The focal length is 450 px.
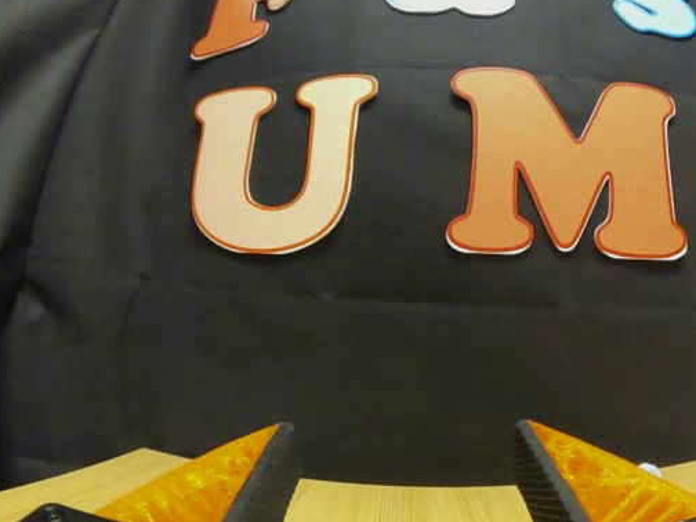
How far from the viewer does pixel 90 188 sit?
1.664 feet

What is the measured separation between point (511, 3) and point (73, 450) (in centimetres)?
87.4

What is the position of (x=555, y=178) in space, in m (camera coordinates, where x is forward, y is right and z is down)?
(0.395, 0.204, -0.093)

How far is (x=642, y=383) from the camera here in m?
0.352

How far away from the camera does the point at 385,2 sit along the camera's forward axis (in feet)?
1.558

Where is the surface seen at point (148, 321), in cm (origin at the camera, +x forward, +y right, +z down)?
(48.8, -24.1, 8.1)

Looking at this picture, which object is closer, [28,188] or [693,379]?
[693,379]

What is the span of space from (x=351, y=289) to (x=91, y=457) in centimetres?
44.7

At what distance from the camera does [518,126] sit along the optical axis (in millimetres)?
410

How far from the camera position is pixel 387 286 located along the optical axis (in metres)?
0.427

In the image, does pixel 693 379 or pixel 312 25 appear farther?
pixel 312 25

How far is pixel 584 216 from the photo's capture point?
1.257 ft

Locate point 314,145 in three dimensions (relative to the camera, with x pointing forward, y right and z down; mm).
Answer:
(465, -39, -142)

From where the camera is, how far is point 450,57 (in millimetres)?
442

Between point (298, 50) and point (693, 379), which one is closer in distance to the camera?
point (693, 379)

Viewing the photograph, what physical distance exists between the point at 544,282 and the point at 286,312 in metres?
0.260

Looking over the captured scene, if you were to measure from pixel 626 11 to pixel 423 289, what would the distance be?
1.598ft

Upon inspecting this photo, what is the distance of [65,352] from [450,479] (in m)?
0.499

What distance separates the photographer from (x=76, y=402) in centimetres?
47.9

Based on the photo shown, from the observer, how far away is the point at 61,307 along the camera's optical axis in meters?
0.492

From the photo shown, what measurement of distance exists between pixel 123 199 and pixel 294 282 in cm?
27.1
